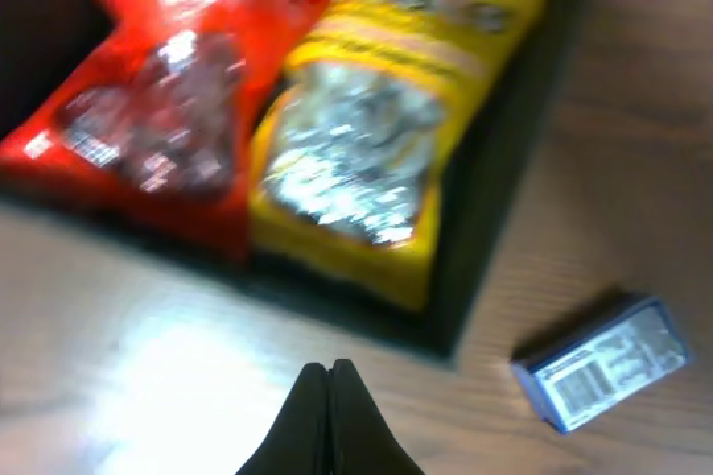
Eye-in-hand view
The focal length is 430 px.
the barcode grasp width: 24 mm
